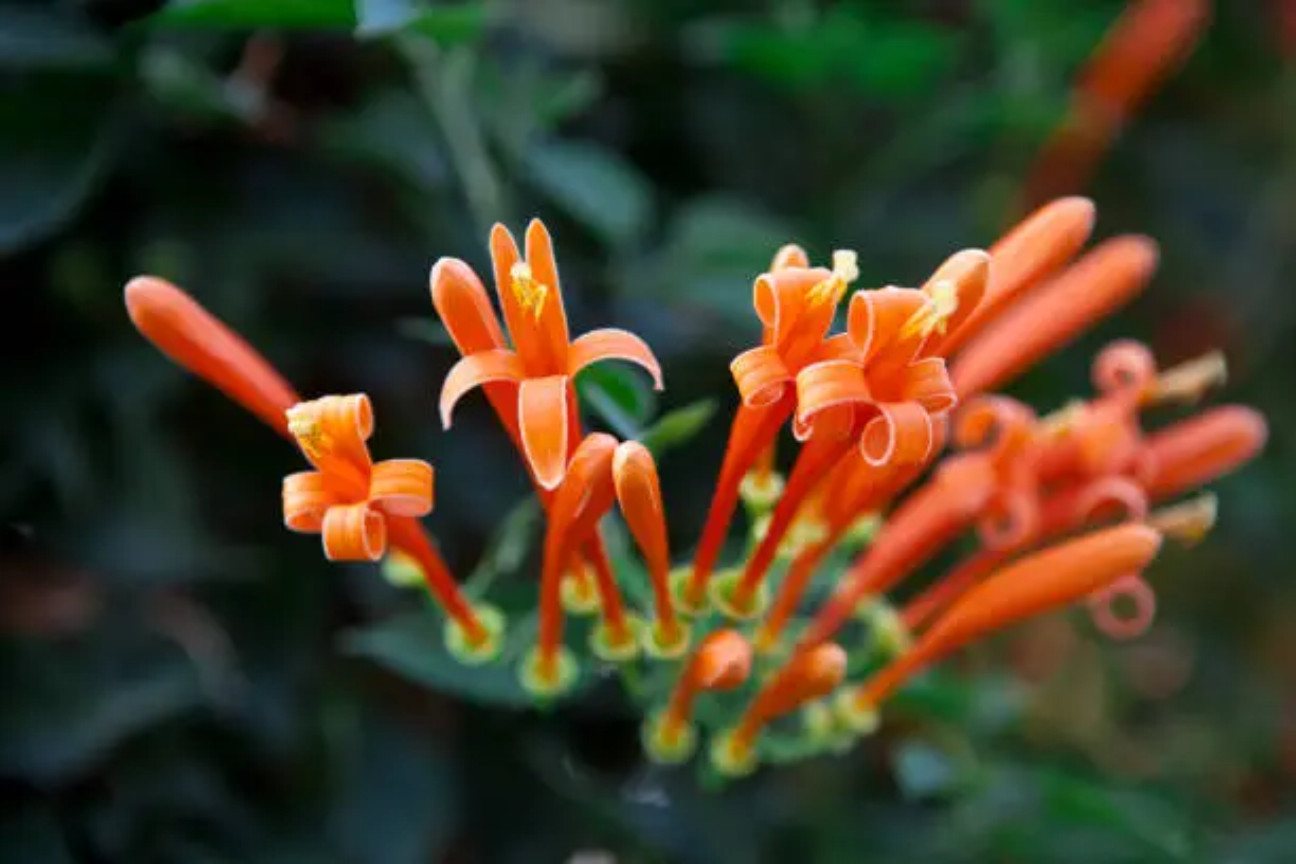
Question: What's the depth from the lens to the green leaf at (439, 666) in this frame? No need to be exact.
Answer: 36cm

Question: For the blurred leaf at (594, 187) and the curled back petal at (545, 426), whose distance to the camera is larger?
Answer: The blurred leaf

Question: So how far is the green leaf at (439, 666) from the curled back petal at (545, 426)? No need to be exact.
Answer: 8cm

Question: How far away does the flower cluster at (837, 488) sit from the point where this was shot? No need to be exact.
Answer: 33cm

